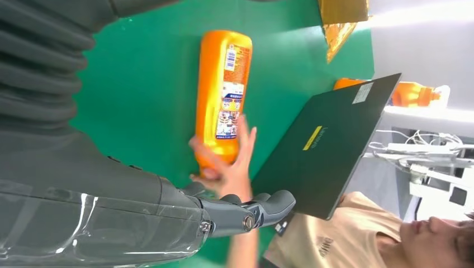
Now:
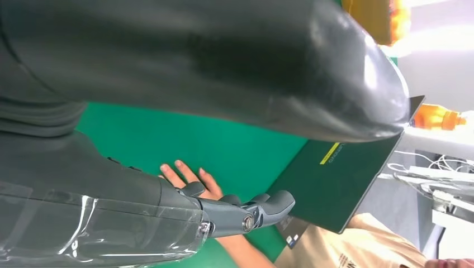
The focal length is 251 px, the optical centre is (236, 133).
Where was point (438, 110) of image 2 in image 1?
[414, 87]
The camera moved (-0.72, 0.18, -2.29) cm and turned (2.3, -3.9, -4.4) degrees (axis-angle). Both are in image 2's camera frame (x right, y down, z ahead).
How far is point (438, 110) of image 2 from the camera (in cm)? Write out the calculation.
In image 1: (414, 87)
Lens distortion: small
Without the rotation = (414, 87) rotated by (-2.3, 3.9, 4.4) degrees = (443, 110)
Parallax in x = 443 - 438 = 5 px, too small to triangulate
Estimated depth: about 71.6 cm
